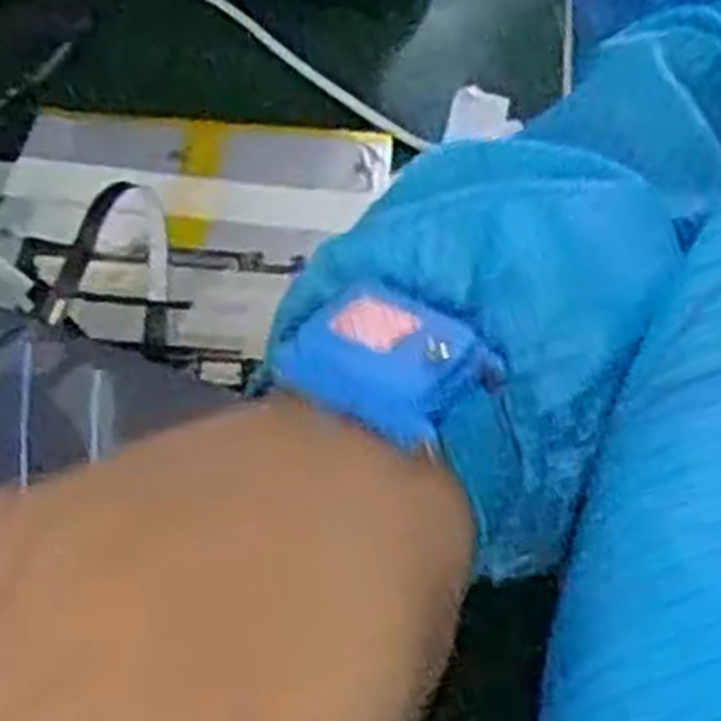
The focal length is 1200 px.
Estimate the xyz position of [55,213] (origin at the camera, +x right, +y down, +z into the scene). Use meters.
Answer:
(-0.102, -0.049, 0.396)

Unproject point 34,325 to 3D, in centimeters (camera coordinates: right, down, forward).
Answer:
(-8.6, -0.9, 31.3)

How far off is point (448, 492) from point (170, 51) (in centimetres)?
33.2

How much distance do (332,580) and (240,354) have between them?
0.159 meters

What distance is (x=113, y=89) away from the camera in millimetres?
511

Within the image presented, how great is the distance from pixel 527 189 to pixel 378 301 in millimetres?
44

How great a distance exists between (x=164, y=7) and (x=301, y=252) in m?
0.163

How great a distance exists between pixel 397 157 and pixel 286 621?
261mm

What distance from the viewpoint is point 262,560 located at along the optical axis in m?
0.199

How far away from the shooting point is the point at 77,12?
1.596 ft

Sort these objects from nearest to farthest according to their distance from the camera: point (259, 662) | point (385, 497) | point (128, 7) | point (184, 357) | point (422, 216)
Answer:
1. point (259, 662)
2. point (385, 497)
3. point (422, 216)
4. point (184, 357)
5. point (128, 7)

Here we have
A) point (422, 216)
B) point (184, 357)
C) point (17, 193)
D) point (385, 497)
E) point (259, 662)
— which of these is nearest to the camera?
point (259, 662)

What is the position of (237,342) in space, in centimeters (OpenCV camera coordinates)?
(-3.7, -0.5, 35.7)

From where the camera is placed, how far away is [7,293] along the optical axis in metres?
0.338

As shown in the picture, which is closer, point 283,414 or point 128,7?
point 283,414

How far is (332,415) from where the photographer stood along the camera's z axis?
23.0 centimetres

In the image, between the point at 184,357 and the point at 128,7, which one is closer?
the point at 184,357

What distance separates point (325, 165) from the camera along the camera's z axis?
16.33 inches

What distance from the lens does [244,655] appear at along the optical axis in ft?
0.626

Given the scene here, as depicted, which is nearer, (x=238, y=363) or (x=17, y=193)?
(x=238, y=363)

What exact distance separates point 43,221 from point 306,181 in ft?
0.295

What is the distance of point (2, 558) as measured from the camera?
19.0 cm

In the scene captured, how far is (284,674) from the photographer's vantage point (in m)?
0.193
